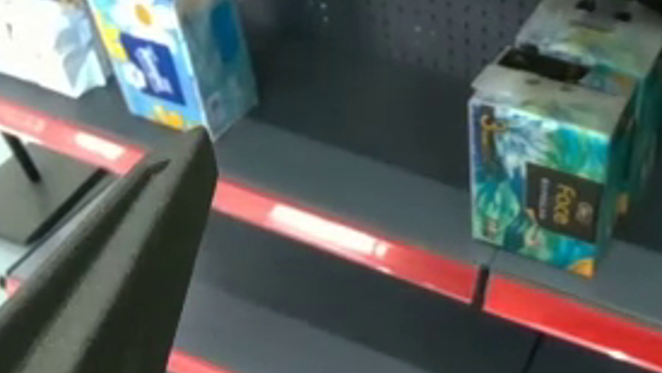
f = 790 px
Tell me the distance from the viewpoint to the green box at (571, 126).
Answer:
64.2 centimeters
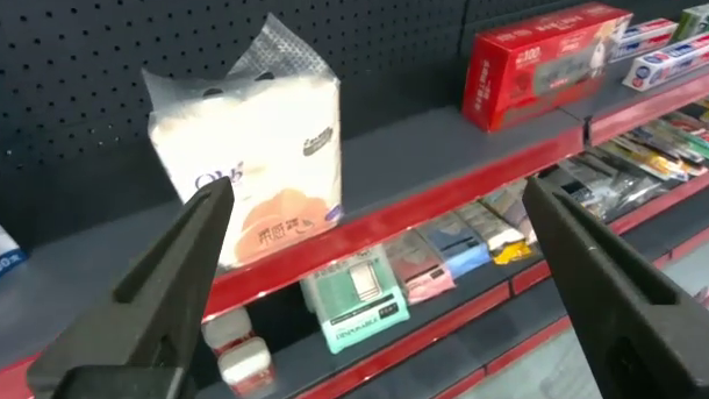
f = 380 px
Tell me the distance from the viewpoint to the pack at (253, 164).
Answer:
31.6 centimeters
